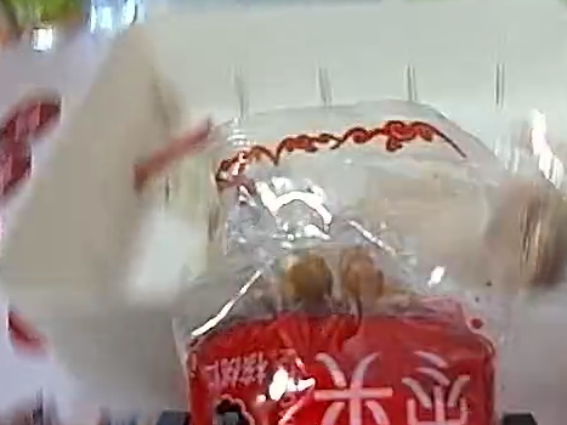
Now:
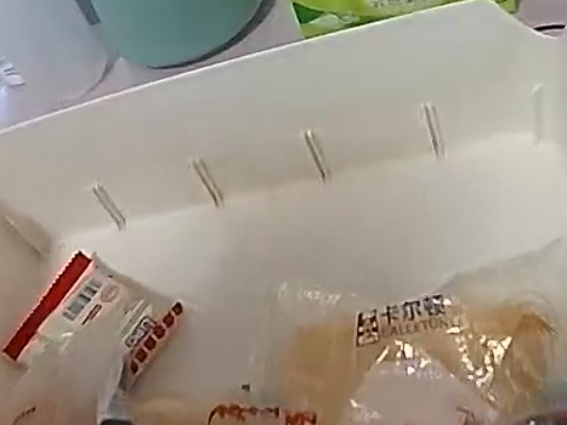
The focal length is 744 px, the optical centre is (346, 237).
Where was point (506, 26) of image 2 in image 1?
[563, 19]
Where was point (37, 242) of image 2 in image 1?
[170, 110]
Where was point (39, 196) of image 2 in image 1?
[187, 74]
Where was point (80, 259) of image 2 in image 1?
[208, 126]
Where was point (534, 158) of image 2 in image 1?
out of view
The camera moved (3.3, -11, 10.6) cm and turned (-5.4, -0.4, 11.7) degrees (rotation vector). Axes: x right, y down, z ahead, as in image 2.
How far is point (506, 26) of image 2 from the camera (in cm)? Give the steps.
Match in image 1: (563, 19)
Lens distortion: too large to triangulate
Estimated depth ≈ 30.9 cm
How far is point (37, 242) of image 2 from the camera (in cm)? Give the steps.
Match in image 1: (170, 110)
Lens distortion: too large to triangulate
Estimated depth ≈ 39.4 cm
